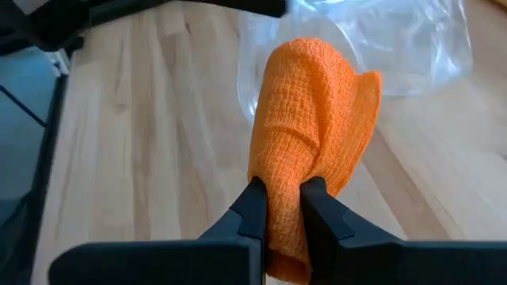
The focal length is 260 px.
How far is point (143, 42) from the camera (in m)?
0.39
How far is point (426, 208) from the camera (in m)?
0.21
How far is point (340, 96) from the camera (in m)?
0.10
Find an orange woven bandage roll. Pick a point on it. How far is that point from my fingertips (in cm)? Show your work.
Where the fingertips would meet: at (283, 187), depth ≈ 10.9 cm
Orange woven bandage roll: at (313, 119), depth ≈ 9.6 cm
Forward = object depth - fingertip depth = 9.6 - 10.9 = -1.3 cm
Right of the fingertips ≈ 1.0 cm
Down from the fingertips ≈ -2.8 cm
Distance = √(forward² + right² + down²) = √((-1.3)² + 1.0² + (-2.8)²) = 3.2 cm
